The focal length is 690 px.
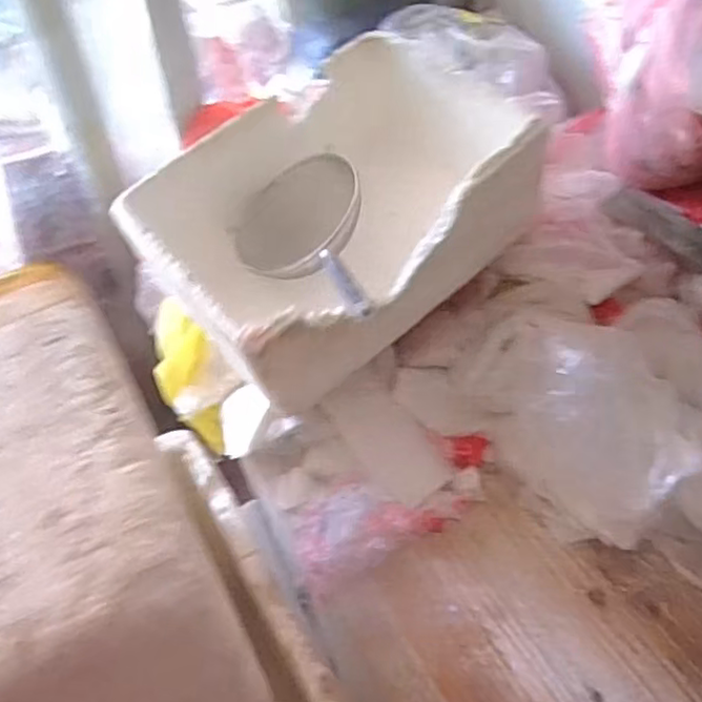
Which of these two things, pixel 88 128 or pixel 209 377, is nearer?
pixel 209 377

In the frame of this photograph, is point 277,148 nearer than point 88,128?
Yes

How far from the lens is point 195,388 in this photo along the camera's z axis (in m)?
1.048

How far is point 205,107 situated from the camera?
1.244m

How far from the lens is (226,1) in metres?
1.634

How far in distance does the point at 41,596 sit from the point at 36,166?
3.408ft

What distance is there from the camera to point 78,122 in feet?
3.866

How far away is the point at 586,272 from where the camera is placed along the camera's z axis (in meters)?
0.920

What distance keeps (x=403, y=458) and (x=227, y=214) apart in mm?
437

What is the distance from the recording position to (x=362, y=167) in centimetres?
107.0

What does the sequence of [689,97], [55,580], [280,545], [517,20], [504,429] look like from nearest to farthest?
[55,580] → [689,97] → [504,429] → [280,545] → [517,20]

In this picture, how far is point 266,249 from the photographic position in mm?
1019

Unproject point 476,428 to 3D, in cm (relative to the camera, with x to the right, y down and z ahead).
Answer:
(18.1, 11.2, 99.4)

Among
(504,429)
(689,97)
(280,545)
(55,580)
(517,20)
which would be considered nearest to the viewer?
(55,580)

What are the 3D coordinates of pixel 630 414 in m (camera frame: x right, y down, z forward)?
(0.336, 0.077, 0.828)

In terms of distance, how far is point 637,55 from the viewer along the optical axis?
1.024m

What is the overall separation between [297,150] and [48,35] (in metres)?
0.441

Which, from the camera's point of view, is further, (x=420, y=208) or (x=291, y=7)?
(x=291, y=7)

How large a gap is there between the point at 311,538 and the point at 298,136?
59.8 centimetres

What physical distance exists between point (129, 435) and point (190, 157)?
0.654 metres

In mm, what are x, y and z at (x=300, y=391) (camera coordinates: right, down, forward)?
(-66, 52, 891)

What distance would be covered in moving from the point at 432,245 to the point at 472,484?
330 mm

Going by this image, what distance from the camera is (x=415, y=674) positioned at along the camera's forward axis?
80.6 centimetres
